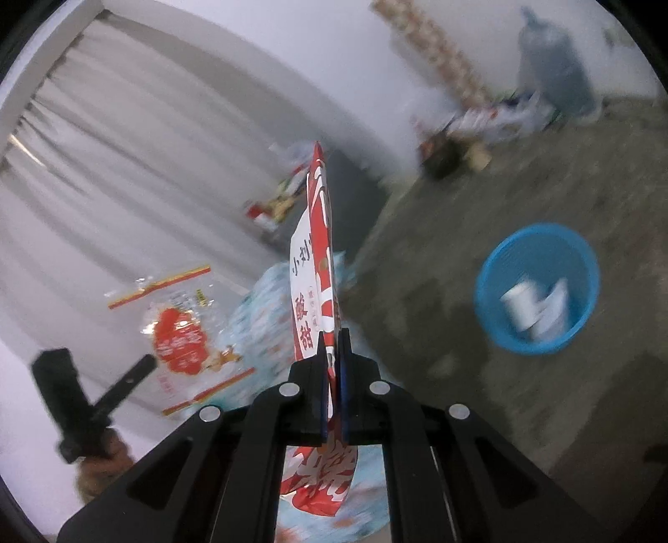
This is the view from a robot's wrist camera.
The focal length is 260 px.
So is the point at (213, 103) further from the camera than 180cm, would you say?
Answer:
no
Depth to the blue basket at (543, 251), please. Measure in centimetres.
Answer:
40.2cm
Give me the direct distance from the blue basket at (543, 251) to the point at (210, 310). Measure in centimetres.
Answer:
60.6cm
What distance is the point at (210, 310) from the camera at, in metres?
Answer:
0.264m
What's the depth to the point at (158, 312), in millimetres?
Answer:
235mm
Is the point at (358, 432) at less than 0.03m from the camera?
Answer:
no
